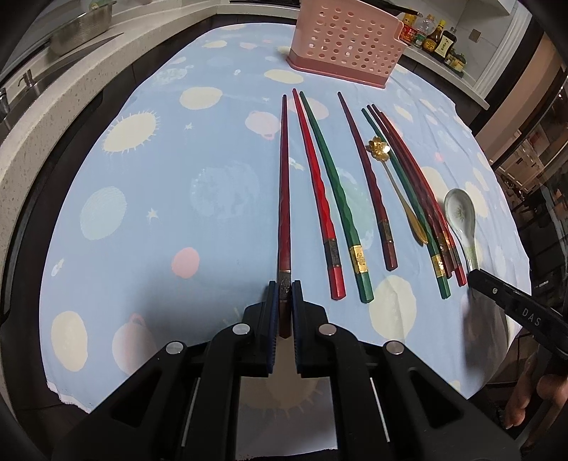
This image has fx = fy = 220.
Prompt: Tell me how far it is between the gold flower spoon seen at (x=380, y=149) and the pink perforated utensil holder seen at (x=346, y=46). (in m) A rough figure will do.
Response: 0.20 metres

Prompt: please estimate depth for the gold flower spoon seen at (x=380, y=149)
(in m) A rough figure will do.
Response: 0.20 metres

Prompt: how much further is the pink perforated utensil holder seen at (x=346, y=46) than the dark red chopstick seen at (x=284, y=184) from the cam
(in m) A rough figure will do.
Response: 0.07 metres

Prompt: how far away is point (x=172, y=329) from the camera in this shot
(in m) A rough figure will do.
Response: 0.10 metres

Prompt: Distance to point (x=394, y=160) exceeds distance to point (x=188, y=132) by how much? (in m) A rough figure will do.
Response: 0.03 metres

